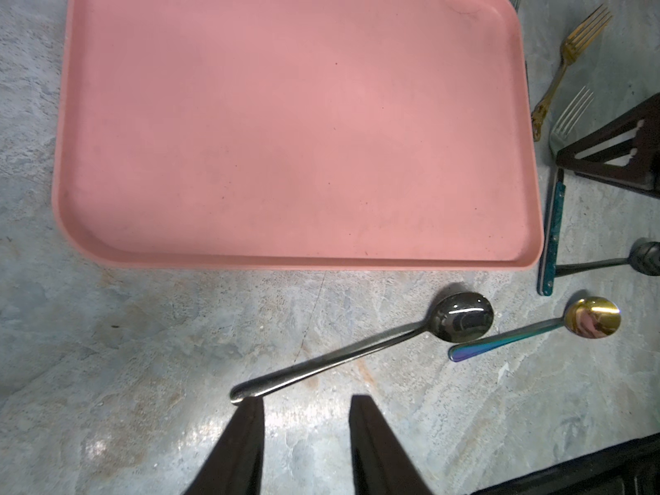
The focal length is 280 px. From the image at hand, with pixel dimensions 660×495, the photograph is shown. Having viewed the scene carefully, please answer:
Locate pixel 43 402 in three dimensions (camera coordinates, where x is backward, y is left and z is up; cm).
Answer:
(-12.7, 14.5, -7.3)

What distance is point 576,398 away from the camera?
11.93 inches

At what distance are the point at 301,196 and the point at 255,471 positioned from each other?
150mm

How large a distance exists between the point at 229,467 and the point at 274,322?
0.391 ft

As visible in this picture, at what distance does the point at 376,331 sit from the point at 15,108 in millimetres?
253

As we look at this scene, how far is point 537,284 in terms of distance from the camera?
29.7 cm

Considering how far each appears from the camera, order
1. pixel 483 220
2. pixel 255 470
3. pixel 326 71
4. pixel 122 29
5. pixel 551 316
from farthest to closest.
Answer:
1. pixel 551 316
2. pixel 483 220
3. pixel 326 71
4. pixel 122 29
5. pixel 255 470

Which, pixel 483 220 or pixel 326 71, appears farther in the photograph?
pixel 483 220

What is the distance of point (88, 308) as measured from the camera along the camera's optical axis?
0.457 feet

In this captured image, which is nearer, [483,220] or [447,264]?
[447,264]

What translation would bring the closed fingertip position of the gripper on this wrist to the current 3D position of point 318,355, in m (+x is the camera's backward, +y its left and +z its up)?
(-0.096, 0.001, -0.019)

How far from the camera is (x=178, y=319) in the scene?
157 mm

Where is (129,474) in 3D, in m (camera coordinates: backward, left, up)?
(-0.139, 0.108, -0.114)

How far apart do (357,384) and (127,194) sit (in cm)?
18.8

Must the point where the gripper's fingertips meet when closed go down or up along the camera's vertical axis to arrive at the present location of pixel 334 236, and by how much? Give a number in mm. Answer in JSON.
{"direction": "up", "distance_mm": 58}

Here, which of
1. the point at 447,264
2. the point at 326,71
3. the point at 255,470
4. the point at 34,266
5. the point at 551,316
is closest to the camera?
the point at 255,470

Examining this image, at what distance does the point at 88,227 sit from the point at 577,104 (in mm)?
506

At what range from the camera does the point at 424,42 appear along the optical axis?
0.263 metres

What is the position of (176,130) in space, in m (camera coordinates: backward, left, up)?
(-0.166, 0.096, 0.069)

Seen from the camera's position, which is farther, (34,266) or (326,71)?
(326,71)

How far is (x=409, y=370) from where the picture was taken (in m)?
0.221

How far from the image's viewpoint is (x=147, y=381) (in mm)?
147

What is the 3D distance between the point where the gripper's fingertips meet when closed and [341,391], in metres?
0.110

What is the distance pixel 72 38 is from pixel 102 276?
5.10 inches

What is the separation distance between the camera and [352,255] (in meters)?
0.208

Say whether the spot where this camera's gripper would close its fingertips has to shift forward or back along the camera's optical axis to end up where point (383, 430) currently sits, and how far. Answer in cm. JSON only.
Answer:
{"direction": "back", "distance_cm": 1.8}

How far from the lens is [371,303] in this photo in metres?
0.213
